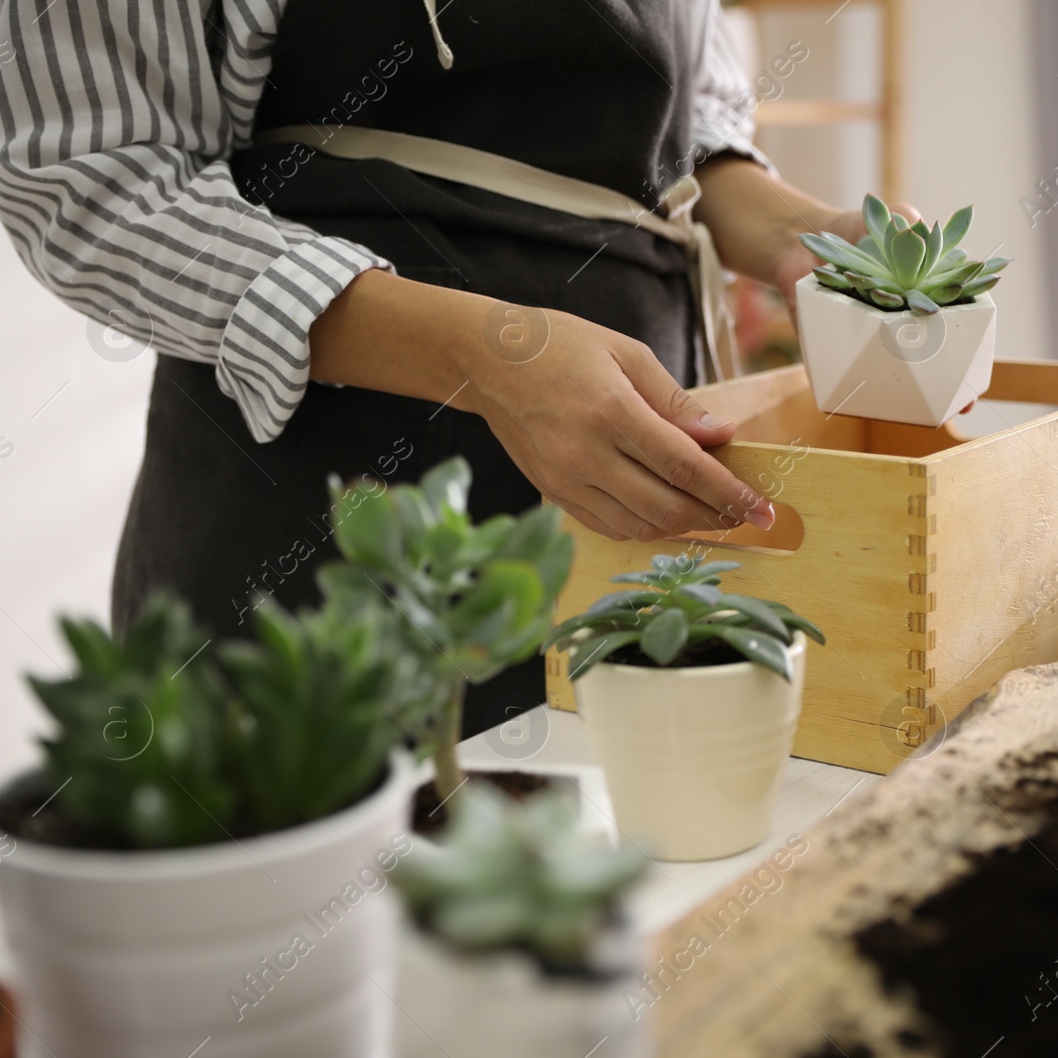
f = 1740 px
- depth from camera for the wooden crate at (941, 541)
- 75.0 cm
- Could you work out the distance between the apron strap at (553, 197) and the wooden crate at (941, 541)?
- 34.6 cm
